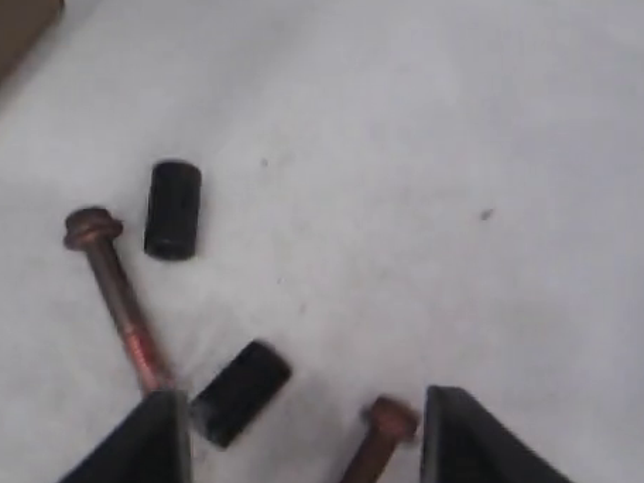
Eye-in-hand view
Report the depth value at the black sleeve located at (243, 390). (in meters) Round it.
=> 0.20
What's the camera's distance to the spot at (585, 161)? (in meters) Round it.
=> 0.27
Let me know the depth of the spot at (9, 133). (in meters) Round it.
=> 0.24
